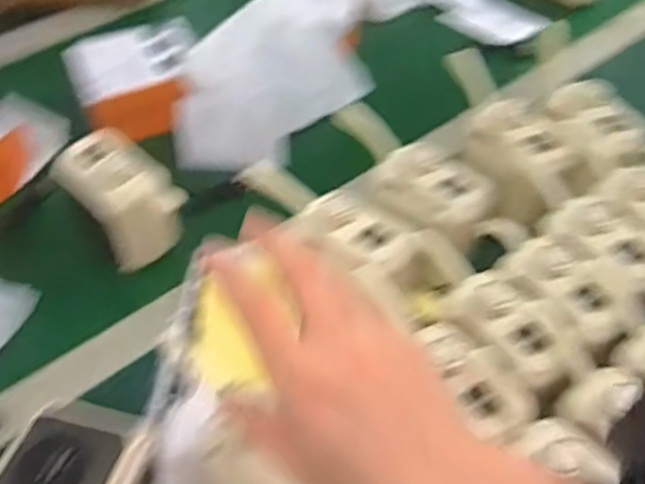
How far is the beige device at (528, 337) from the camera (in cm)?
45.3
